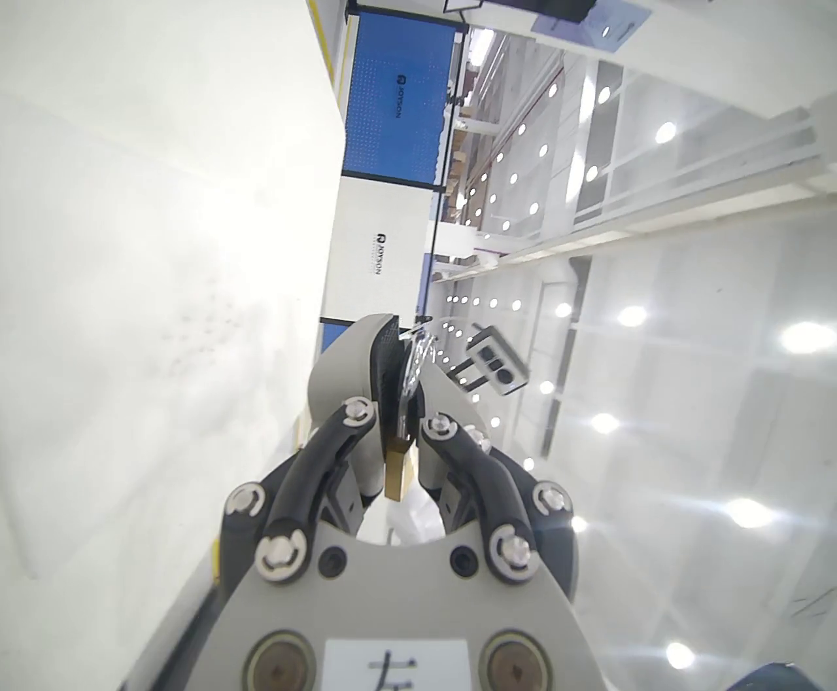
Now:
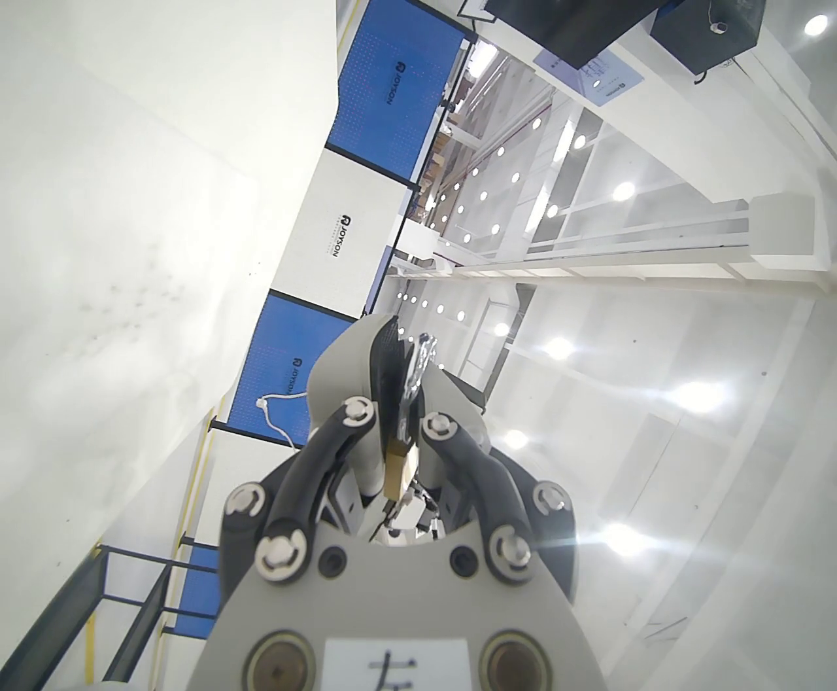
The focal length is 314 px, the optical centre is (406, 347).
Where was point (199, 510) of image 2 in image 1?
hidden
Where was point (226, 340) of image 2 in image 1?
[290, 362]
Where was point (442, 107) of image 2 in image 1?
[450, 104]
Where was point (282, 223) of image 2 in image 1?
[318, 248]
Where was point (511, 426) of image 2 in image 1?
[595, 409]
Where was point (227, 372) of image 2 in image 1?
[297, 392]
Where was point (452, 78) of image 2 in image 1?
[453, 73]
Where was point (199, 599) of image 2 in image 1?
hidden
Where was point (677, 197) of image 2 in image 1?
[727, 123]
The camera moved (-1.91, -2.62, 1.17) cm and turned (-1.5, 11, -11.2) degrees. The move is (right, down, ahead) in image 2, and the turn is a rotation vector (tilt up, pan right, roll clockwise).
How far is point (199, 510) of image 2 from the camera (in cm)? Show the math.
Match in image 1: hidden, so can't triangulate
Estimated depth ~ 369.6 cm
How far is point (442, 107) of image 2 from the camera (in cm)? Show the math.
Match in image 1: (450, 104)
Lens distortion: too large to triangulate
Estimated depth ~ 289.5 cm
